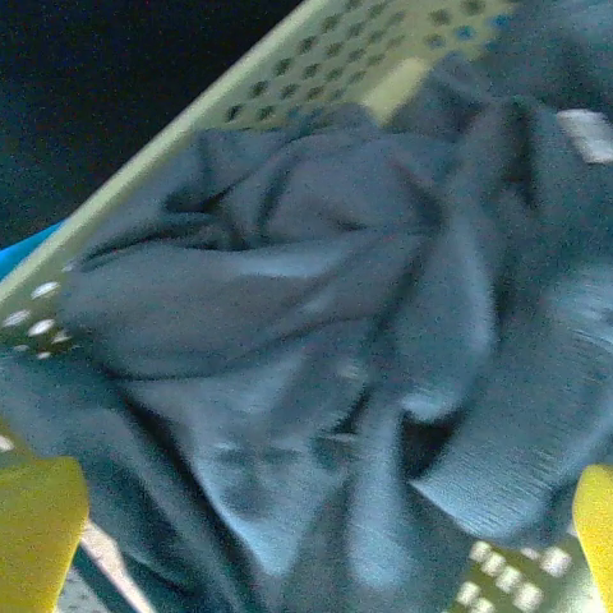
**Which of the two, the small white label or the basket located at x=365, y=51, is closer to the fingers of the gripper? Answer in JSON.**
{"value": "small white label"}

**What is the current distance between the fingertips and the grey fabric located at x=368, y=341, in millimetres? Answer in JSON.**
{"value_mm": 71}

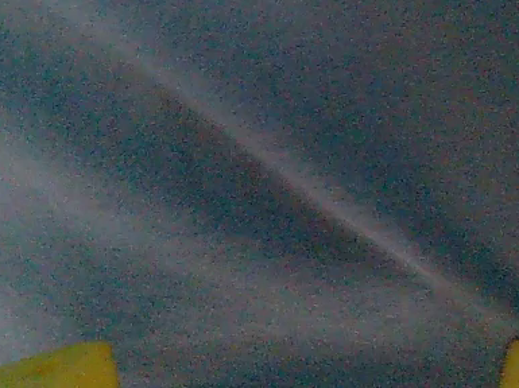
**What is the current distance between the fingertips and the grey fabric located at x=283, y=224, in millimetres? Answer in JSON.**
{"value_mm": 26}

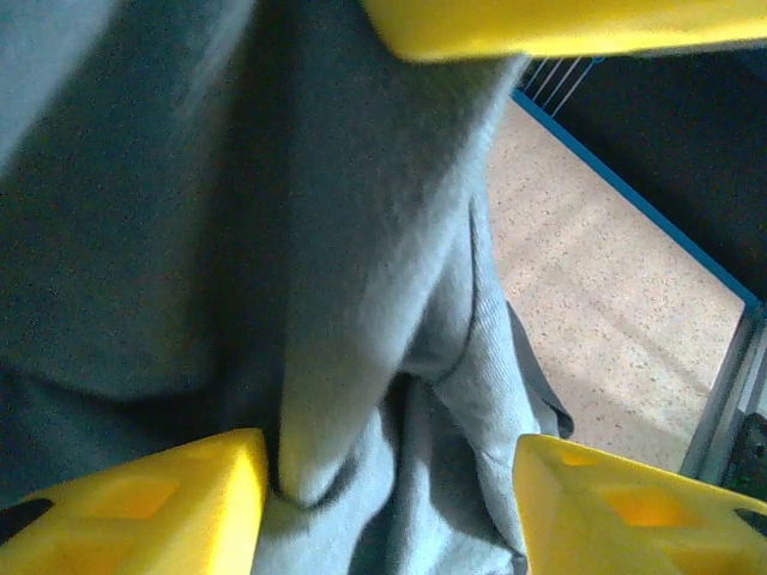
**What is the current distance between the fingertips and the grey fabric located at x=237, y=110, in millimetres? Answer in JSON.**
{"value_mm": 69}

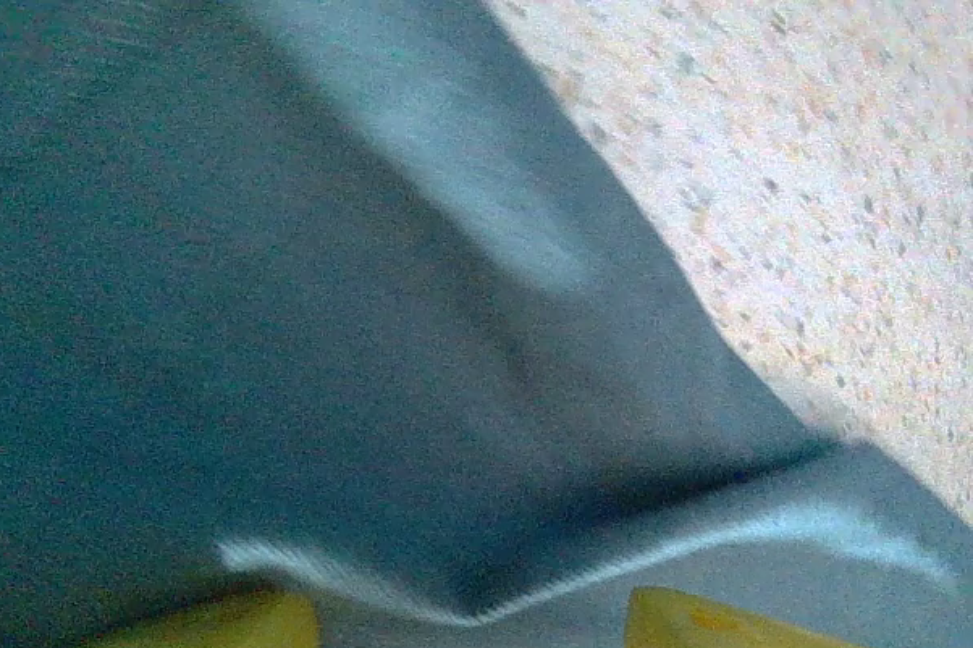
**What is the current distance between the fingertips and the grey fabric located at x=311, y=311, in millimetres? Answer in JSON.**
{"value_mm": 50}

